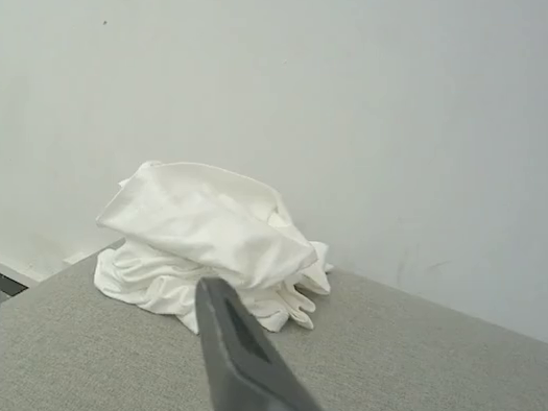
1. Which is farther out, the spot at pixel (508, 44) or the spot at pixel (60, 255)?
the spot at pixel (60, 255)
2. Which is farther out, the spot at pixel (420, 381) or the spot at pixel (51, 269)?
the spot at pixel (51, 269)
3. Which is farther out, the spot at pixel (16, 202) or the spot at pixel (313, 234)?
the spot at pixel (16, 202)
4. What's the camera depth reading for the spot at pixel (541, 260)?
71.1 cm
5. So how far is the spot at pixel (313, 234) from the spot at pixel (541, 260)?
26.1 cm
